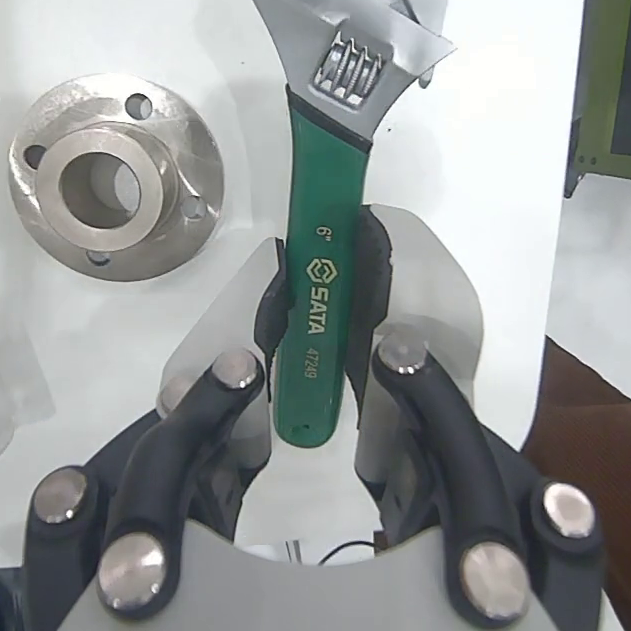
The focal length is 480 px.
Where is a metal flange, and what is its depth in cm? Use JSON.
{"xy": [122, 215], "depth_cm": 12.8}
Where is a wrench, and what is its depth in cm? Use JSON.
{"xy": [353, 50], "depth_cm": 10.2}
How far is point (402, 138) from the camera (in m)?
0.143
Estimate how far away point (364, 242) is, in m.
0.115
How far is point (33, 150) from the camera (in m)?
0.130
